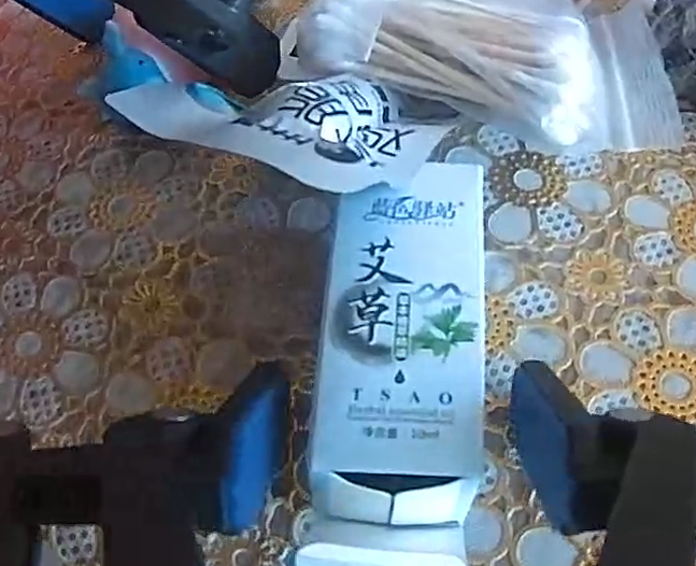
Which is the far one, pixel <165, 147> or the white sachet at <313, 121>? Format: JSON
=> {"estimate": "pixel <165, 147>"}
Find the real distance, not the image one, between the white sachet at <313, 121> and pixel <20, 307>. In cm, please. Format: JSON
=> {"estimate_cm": 9.4}
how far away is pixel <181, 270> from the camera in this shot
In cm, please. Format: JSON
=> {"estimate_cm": 19.8}
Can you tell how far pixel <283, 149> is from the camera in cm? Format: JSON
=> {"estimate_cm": 15.4}
